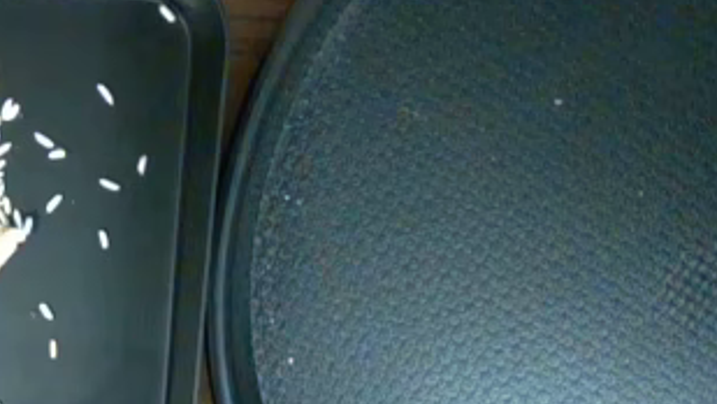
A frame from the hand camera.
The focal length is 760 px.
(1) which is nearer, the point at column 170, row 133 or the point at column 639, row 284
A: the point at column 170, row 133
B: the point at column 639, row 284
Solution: A
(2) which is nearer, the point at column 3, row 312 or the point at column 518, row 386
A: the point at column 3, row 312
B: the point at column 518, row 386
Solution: A
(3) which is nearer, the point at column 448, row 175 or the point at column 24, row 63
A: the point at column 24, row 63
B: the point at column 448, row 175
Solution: A
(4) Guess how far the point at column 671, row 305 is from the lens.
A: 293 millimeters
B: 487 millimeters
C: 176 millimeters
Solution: A
